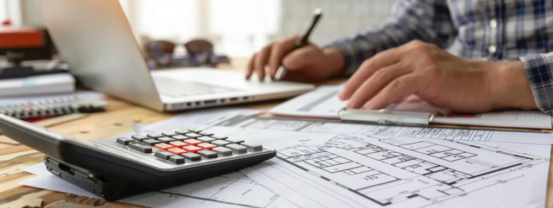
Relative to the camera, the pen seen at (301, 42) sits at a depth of 100.3 centimeters.
